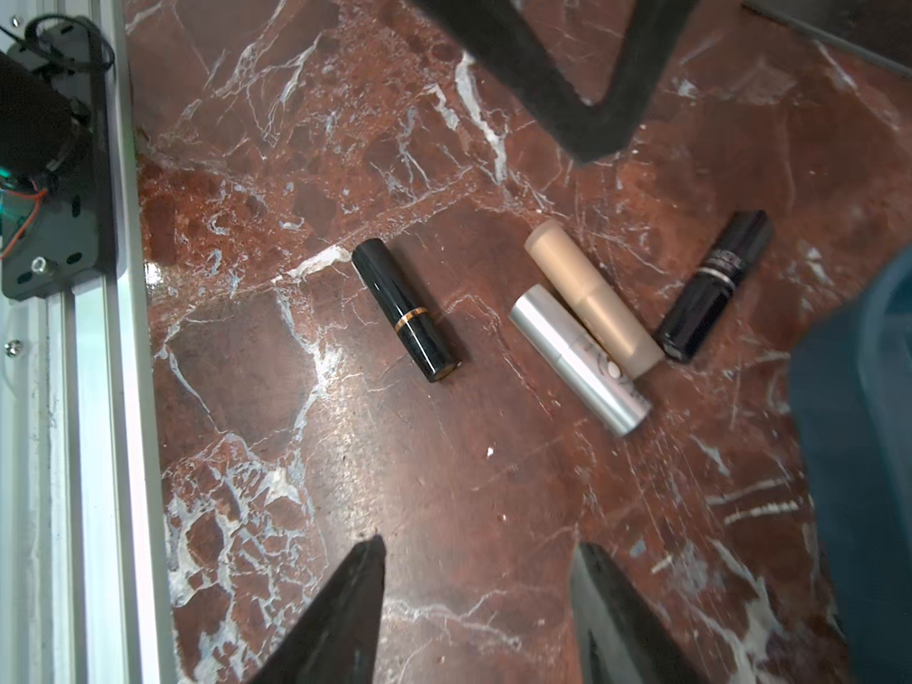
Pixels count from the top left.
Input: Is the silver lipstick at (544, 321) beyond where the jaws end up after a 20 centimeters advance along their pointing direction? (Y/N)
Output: N
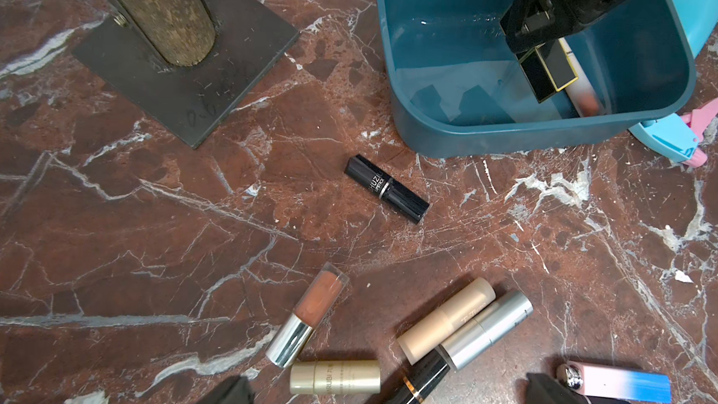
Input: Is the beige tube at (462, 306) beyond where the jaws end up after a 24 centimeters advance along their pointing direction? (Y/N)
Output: N
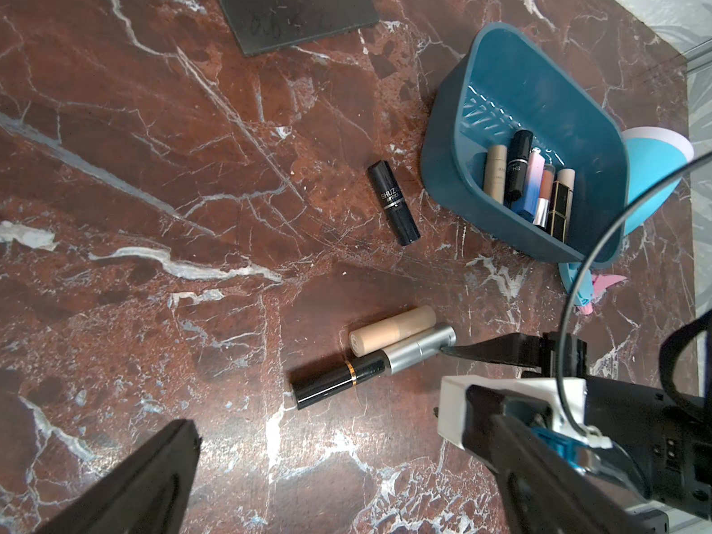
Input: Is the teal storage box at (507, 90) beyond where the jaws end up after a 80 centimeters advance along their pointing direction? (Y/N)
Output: N
